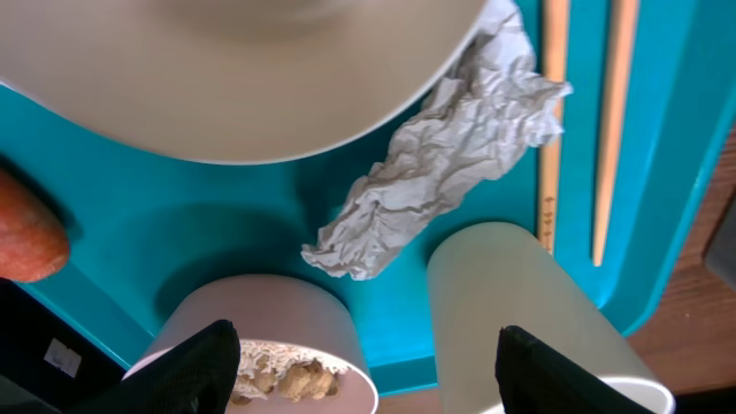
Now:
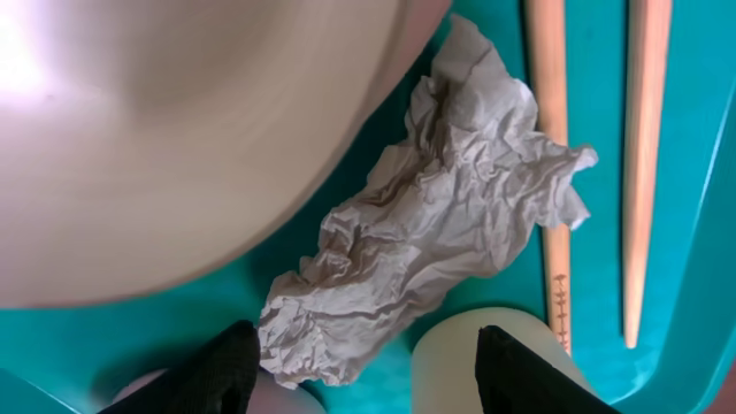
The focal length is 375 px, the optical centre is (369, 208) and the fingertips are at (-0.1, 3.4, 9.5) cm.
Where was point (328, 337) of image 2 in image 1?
[385, 228]
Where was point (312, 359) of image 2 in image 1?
[362, 251]
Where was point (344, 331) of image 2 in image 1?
[399, 223]
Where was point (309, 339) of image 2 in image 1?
[368, 233]
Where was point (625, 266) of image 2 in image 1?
[596, 196]
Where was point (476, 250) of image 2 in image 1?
[490, 158]
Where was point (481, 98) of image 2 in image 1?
[503, 47]
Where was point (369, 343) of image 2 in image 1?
[412, 233]
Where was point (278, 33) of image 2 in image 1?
out of view
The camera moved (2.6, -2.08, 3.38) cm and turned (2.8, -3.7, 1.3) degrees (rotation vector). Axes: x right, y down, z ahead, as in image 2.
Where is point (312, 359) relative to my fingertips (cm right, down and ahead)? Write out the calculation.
In image 1: (362, 251)
Lens distortion: small
Without the rotation = (362, 251) rotated by (-2.8, 3.7, -1.3) degrees = (387, 270)
Disparity in y = 270 - 359 = -89 px
Pixels from centre = 270 - 208 = 62 px
Depth = (focal length · move down - pixels from centre · move ahead) / disparity = (375 · (-2.08) - 62 · 3.38) / (-89) = (-780 - 209.56) / (-89) = -989.56 / (-89) = 11.1 cm
Right of the camera = (x - centre x) · depth / focal length = (312 - 369) · 11.1 / 375 = -1.7 cm
Down from the camera = (y - centre y) · depth / focal length = (359 - 208) · 11.1 / 375 = 4.5 cm
From the fingertips = (right, down, depth) - fingertips = (-1.7, 4.5, 11.1) - (-0.1, 3.4, 9.5) = (-1.6, 1.1, 1.6) cm
Between the fingers? maybe
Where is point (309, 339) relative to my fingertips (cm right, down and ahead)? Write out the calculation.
In image 1: (368, 233)
Lens distortion: small
Without the rotation = (368, 233) rotated by (-2.8, 3.7, -1.3) degrees = (393, 251)
Disparity in y = 251 - 339 = -88 px
Pixels from centre = 251 - 208 = 43 px
Depth = (focal length · move down - pixels from centre · move ahead) / disparity = (375 · (-2.08) - 43 · 3.38) / (-88) = (-780 - 145.34) / (-88) = -925.34 / (-88) = 10.5 cm
Right of the camera = (x - centre x) · depth / focal length = (309 - 369) · 10.5 / 375 = -1.7 cm
Down from the camera = (y - centre y) · depth / focal length = (339 - 208) · 10.5 / 375 = 3.7 cm
From the fingertips = (right, down, depth) - fingertips = (-1.7, 3.7, 10.5) - (-0.1, 3.4, 9.5) = (-1.6, 0.3, 1.0) cm
Between the fingers? maybe
